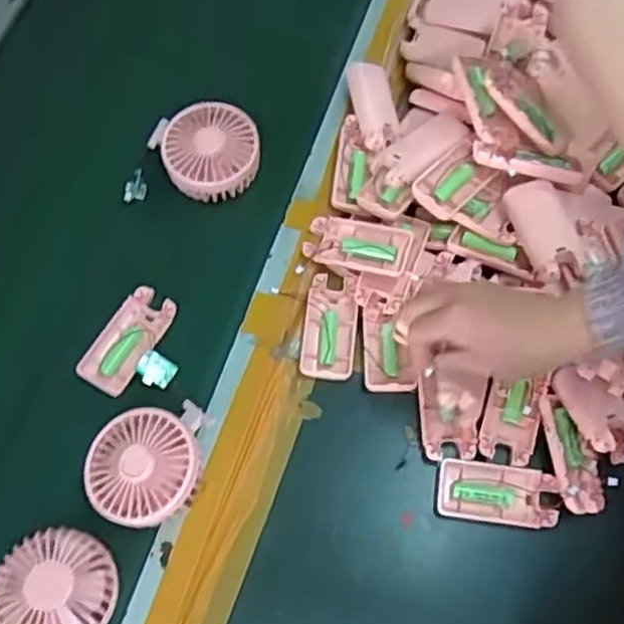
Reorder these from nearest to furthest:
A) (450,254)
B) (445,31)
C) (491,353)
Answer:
1. (491,353)
2. (450,254)
3. (445,31)

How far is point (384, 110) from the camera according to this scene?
0.670 metres

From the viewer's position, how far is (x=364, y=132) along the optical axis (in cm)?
66.3

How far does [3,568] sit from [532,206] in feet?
1.683

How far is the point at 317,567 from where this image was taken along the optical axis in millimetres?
575

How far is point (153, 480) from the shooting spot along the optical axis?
1.710ft

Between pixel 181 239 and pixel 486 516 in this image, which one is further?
pixel 181 239

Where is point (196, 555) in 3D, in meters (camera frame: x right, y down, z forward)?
(-0.093, 0.195, 0.545)

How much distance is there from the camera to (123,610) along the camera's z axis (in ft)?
1.705

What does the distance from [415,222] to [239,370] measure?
0.210 metres

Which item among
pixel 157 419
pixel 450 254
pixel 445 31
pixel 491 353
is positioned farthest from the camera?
pixel 445 31

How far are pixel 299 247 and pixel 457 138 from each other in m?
0.180

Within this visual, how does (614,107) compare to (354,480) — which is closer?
(614,107)

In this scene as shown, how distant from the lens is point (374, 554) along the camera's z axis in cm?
57.5

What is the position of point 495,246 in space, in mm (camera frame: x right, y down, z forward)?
(163, -58, 616)

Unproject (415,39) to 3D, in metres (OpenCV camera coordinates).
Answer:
(0.105, -0.276, 0.714)

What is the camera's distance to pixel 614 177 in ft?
2.136

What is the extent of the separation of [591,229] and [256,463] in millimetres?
352

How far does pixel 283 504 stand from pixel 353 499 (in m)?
0.060

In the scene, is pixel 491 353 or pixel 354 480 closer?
pixel 491 353

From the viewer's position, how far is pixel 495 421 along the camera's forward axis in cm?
58.4

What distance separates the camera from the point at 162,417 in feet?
1.794

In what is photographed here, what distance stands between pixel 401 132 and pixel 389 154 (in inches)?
1.75
